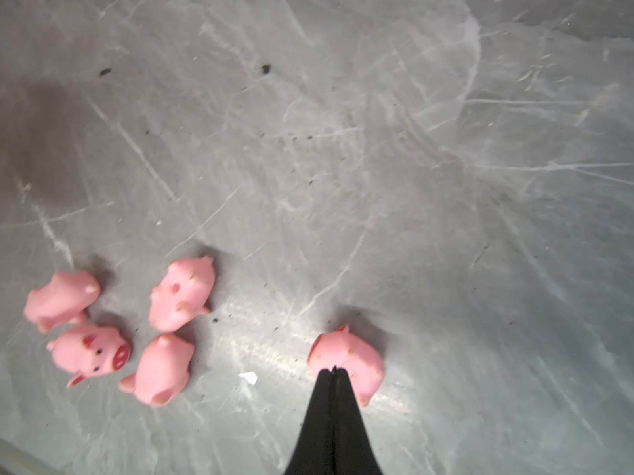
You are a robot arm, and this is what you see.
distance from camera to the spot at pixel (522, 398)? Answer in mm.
151
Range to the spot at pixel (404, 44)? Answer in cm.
17.1
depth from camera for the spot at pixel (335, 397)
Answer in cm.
7.8
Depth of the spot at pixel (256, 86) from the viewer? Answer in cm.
19.6
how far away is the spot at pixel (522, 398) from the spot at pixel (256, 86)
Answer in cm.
25.7
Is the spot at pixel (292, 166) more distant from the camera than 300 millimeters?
No.
